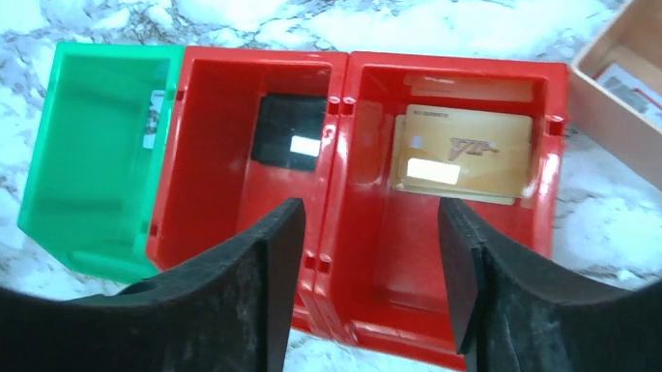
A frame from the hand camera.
To blur out the gold card near (464, 146) for privacy, which half of the image can stay sharp, left or right?
Answer:
Left.
Which way should the gripper drift, right or left, to steer clear of the green bin near (88, 202)?
Answer:
Right.
